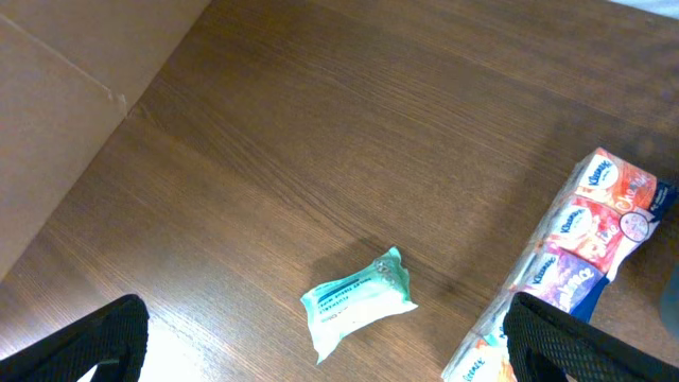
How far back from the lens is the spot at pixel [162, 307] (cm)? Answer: 42.2cm from the camera.
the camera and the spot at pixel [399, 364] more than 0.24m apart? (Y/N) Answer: Y
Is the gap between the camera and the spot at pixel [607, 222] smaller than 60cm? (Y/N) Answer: Y
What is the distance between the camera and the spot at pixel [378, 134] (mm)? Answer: The spot at pixel [378, 134] sits about 434mm away.
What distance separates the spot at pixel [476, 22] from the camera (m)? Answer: I'd estimate 0.454m.
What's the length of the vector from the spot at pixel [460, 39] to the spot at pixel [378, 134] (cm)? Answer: Estimated: 17.0cm.
